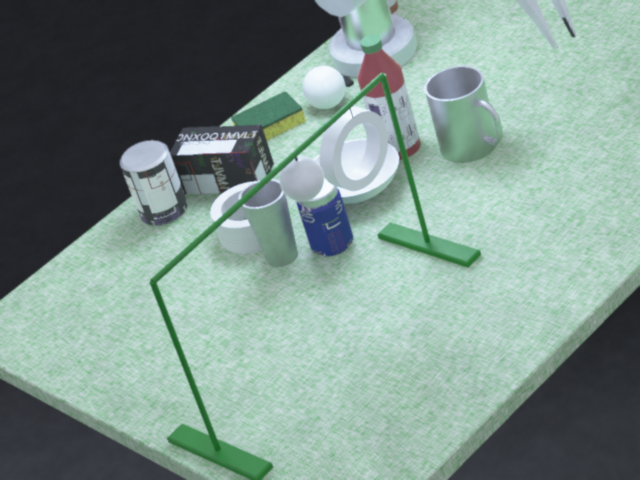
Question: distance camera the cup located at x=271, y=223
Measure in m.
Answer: 2.59

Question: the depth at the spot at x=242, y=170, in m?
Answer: 2.78

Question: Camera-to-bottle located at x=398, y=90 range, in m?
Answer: 2.71

